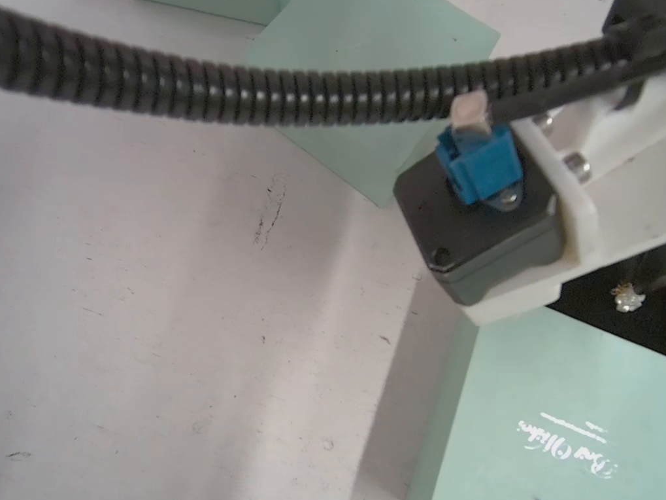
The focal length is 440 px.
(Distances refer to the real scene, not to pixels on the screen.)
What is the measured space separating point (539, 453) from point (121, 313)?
0.180 m

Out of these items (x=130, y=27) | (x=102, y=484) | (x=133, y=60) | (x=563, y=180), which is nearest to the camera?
(x=133, y=60)

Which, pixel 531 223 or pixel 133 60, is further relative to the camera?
pixel 531 223

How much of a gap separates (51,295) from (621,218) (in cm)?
21.7

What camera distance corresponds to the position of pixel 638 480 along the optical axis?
0.568ft

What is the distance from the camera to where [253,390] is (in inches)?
7.67

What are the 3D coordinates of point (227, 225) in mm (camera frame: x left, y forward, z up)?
(53, 212, 11)

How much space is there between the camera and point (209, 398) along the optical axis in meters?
0.191

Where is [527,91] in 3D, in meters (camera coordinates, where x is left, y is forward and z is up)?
(-0.036, 0.088, 0.028)

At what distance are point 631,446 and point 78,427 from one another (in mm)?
222

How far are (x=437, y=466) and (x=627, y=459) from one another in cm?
6.9

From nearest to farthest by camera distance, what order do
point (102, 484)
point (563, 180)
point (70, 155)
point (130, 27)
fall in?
point (563, 180)
point (102, 484)
point (70, 155)
point (130, 27)

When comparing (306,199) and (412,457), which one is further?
(306,199)

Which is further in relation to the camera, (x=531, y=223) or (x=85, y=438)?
(x=85, y=438)

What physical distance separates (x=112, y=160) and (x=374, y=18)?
0.473 feet

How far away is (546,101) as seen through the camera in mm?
89

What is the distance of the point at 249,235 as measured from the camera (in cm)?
21.3

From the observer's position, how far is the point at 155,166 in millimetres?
215

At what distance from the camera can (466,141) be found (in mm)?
90

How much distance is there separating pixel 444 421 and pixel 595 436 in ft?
0.174

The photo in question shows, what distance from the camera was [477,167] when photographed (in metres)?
0.091

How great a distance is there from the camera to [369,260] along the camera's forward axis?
218 mm

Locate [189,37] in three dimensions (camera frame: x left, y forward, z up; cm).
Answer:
(8.1, 23.7, 11.0)
